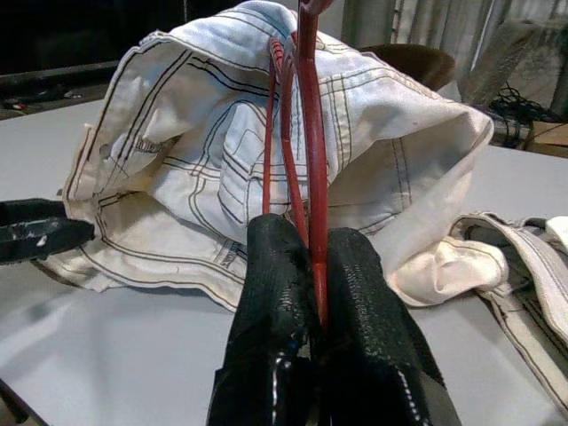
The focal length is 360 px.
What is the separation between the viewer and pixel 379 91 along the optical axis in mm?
201

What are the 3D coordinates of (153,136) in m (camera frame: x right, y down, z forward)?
(-0.099, -0.057, 0.276)

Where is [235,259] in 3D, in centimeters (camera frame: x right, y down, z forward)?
(-4.0, 4.1, 30.7)

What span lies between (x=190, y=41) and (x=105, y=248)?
18.6cm

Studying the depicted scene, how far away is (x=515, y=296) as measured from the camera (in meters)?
0.28

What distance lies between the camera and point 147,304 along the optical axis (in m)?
0.28

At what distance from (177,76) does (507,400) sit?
0.30 metres

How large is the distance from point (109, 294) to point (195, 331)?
83mm

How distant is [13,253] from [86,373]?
0.308ft

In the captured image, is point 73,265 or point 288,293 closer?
point 288,293

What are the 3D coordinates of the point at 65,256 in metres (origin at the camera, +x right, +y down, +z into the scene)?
(-0.187, 0.039, 0.309)

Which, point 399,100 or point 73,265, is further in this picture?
point 73,265

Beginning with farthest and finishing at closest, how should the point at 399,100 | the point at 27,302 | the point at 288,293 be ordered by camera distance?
the point at 27,302 > the point at 399,100 > the point at 288,293

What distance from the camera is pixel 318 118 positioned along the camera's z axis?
0.08 m

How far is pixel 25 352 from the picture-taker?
239mm

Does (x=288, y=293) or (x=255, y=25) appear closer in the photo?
(x=288, y=293)

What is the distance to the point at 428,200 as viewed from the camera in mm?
262

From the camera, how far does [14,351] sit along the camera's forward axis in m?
0.24

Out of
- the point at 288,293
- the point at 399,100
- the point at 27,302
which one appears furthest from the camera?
the point at 27,302

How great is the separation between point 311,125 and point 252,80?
0.19 m

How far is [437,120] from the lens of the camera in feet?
0.70

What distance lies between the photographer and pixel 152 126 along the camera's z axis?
0.888 ft

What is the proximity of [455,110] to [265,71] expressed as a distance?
124mm
